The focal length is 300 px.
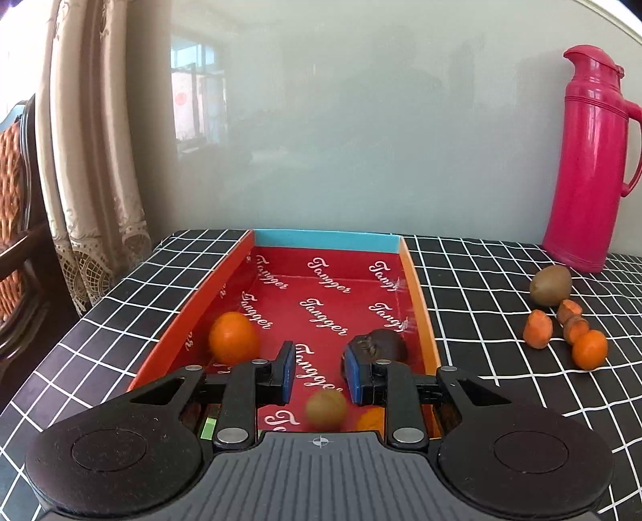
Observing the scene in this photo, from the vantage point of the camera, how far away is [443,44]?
1.118 ft

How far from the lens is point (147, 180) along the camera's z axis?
0.525 meters

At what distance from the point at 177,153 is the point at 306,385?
0.498 m

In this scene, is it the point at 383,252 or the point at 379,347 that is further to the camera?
the point at 383,252

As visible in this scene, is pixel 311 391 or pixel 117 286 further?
pixel 117 286

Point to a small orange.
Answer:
(589, 350)

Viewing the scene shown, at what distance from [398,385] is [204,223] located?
0.551m

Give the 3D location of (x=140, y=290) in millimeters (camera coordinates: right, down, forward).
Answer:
(-226, 18, 329)

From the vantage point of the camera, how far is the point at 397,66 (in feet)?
1.234

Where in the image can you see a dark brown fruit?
(381,345)

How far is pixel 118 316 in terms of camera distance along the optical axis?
0.923ft

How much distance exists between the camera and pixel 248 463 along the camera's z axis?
51mm

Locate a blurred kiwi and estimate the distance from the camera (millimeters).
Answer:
(326, 409), 170 millimeters

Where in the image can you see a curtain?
[92, 160]

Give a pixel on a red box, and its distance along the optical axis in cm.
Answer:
[417, 289], 22.1 cm

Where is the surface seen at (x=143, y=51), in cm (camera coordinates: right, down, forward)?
(-35.6, -45.3, 39.0)

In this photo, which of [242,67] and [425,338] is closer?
[425,338]

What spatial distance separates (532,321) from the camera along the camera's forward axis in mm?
233

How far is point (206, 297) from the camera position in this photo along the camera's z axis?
231mm

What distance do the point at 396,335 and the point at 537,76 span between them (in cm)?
51.6

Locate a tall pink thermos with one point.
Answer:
[590, 160]

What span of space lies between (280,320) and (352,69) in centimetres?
39.6

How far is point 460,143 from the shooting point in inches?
16.49
